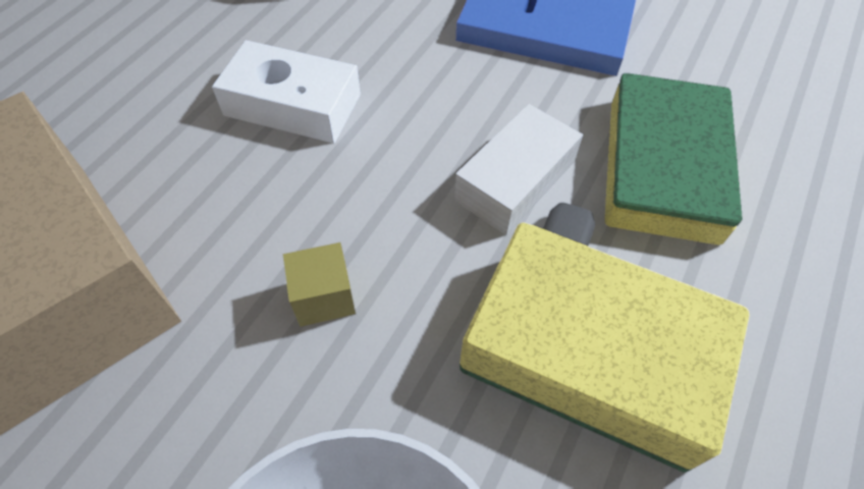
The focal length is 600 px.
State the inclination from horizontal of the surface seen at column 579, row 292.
0 degrees
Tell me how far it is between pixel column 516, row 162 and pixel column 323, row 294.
12.7 centimetres
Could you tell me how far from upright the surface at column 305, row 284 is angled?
90 degrees
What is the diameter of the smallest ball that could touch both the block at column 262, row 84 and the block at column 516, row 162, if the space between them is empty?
8.4 centimetres
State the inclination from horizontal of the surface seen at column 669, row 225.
89 degrees
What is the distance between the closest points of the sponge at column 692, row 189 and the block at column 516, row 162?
2.0 centimetres
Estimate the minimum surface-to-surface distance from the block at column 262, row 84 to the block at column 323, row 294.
9.0 centimetres
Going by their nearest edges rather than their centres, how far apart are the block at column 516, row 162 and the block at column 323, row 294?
7.4 centimetres
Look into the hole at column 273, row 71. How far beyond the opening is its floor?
1.6 centimetres
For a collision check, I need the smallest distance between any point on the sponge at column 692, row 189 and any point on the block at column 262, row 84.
16.0 centimetres
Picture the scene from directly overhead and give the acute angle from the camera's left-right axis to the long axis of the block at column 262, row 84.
17 degrees
